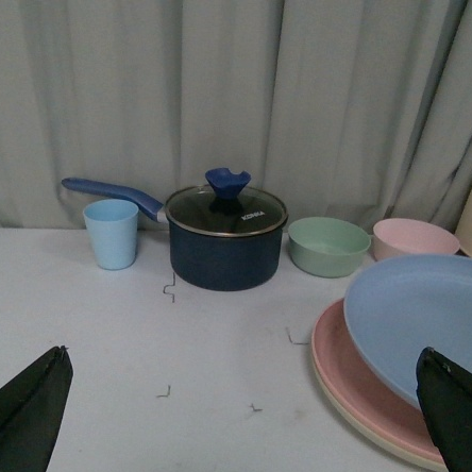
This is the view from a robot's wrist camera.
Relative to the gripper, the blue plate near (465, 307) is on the right.
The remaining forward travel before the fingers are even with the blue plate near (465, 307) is 10.9 inches.
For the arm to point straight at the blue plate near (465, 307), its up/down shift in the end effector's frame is 7.5 inches down.
